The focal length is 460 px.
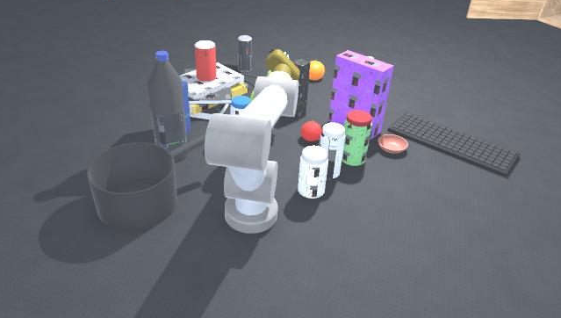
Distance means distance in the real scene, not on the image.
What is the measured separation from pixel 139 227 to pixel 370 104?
73.8 centimetres

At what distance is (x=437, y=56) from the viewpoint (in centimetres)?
196.9

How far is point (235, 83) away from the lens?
153.3 centimetres

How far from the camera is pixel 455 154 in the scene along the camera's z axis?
1.35 meters

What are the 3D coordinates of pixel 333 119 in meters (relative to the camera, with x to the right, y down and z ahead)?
(0.169, -0.126, 1.482)

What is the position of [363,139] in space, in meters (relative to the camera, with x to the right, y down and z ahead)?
(0.222, -0.054, 1.246)

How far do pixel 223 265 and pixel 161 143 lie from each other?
41.8 centimetres

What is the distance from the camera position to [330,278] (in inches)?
38.52

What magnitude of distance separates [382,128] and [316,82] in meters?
0.37

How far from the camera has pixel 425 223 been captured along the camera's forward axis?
1.13m

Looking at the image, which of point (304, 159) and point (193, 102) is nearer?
point (304, 159)

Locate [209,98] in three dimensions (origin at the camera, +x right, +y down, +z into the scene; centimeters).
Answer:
(-22.6, -19.1, 144.5)

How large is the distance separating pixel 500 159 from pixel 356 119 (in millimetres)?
452

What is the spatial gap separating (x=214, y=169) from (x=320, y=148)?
30.9 centimetres

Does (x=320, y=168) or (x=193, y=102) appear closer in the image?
(x=320, y=168)

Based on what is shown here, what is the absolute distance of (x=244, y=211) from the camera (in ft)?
3.50

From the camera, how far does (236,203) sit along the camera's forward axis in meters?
1.08

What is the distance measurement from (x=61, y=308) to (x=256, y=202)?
0.45m

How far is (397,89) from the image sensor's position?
5.592ft

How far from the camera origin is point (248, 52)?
5.636ft
